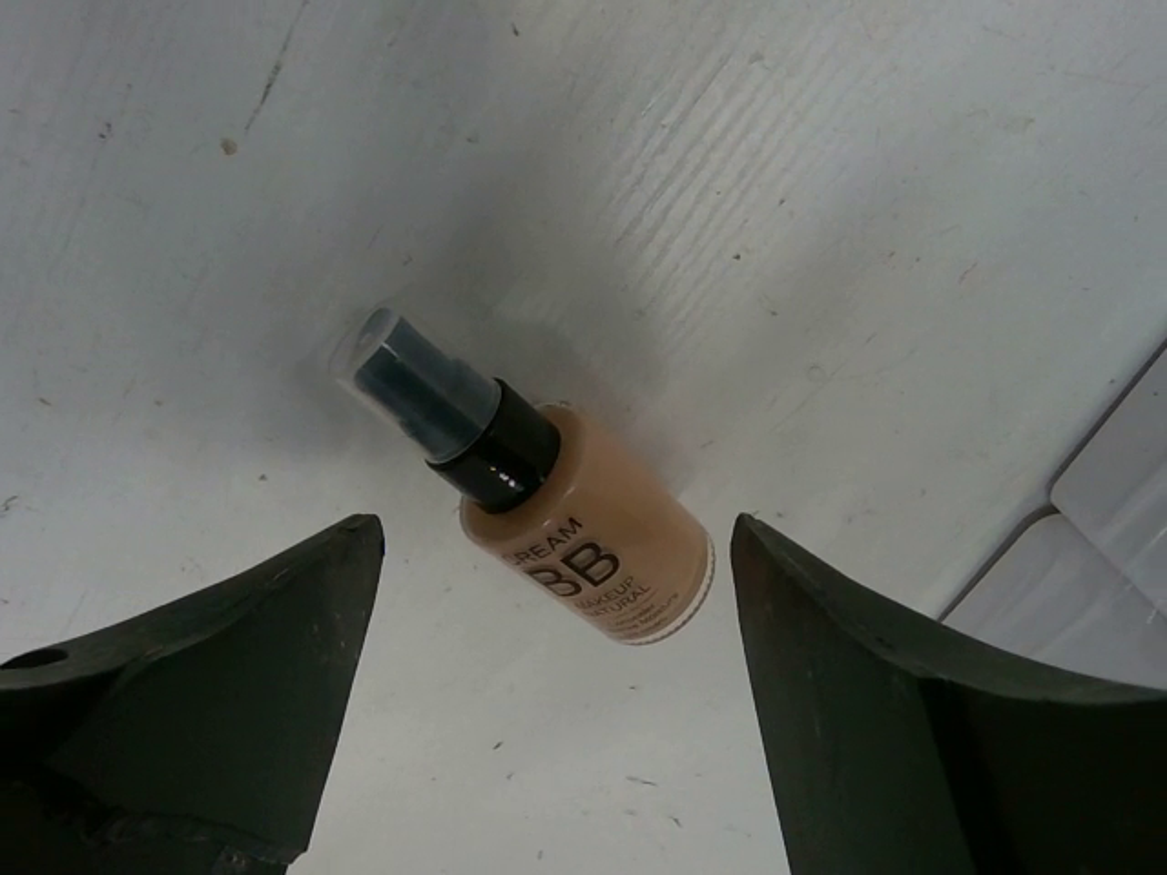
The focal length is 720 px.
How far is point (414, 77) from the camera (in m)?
0.120
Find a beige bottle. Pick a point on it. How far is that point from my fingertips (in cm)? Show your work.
Where the fingertips would meet: pixel (553, 528), depth: about 14.9 cm
Beige bottle: pixel (557, 500), depth: about 13.8 cm
Ahead = object depth - fingertip depth = 13.8 - 14.9 = -1.1 cm
Right of the fingertips: about 0.1 cm
Down from the fingertips: about -0.7 cm
Straight-line distance = sqrt(ahead^2 + right^2 + down^2) = sqrt((-1.1)^2 + 0.1^2 + (-0.7)^2) = 1.3 cm
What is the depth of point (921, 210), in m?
0.152
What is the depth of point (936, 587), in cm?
23.9
